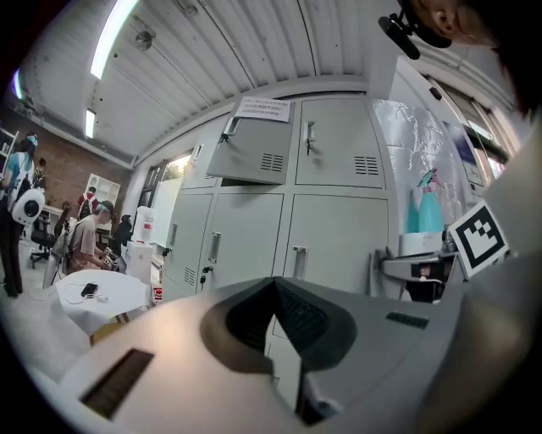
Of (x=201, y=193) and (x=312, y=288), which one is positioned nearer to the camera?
(x=312, y=288)

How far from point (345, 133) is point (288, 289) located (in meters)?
0.491

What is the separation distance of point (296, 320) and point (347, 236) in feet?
0.922

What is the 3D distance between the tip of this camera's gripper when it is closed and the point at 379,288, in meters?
0.202

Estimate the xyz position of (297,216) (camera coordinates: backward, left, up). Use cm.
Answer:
(-35.0, -6.9, -0.1)

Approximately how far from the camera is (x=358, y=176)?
315mm

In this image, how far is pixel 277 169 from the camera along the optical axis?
394 millimetres

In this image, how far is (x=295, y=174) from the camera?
38.2 centimetres

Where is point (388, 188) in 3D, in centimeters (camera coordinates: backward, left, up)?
(-27.8, -32.0, 7.7)

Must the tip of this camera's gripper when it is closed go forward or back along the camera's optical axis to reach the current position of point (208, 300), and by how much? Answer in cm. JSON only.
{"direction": "back", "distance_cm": 4.4}

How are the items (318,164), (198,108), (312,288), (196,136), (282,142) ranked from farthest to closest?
(196,136), (198,108), (282,142), (318,164), (312,288)

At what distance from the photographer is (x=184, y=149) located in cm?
213.1

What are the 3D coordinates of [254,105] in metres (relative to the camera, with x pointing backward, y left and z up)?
(-0.441, 0.078, 0.473)

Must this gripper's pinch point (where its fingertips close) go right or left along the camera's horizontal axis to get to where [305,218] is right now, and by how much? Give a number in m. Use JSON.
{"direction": "right", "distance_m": 0.081}

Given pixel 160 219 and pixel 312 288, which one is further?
pixel 160 219

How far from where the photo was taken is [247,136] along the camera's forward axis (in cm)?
41.2

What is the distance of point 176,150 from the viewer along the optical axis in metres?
2.145

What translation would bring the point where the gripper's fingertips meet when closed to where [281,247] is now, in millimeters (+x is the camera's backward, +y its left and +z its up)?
(-235, -16, -32)

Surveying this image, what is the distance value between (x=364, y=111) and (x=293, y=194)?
1.478ft

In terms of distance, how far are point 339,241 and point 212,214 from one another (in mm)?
432

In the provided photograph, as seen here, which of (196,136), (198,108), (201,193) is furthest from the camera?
(196,136)

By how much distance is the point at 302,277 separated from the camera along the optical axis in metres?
0.307

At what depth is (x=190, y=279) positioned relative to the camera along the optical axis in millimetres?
433

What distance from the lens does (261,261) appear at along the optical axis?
0.354 m

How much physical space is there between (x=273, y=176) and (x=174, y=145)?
2.829 meters

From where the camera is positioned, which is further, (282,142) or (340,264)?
(282,142)
